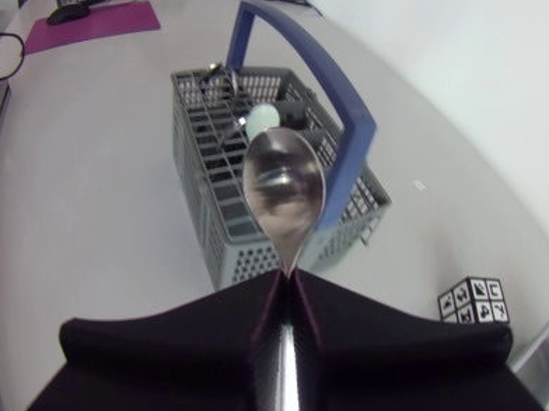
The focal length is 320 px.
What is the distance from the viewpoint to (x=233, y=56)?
0.336 metres

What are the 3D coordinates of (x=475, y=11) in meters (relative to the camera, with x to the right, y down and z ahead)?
(0.438, -0.425, 0.500)

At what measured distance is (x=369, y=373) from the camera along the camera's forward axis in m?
0.041

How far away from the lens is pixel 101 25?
0.600 m

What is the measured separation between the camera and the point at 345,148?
0.179 meters

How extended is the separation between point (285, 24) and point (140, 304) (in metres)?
0.278

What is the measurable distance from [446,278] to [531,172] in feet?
1.234

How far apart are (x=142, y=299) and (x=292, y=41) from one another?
0.863 feet

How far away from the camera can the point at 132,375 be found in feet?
0.132

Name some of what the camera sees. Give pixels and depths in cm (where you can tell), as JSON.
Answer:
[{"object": "basket", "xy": [223, 229], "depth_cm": 23.0}, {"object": "spoon", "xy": [282, 186]}]

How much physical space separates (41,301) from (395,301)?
1.263 ft

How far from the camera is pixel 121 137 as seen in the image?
0.401 metres

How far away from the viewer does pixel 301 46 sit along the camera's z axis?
19.7 centimetres

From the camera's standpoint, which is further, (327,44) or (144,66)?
(327,44)

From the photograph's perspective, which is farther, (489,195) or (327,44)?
(327,44)

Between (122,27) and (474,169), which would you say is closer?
(474,169)

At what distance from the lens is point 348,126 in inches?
6.81

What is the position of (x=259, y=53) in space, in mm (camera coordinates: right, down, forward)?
(-35, -327, 632)
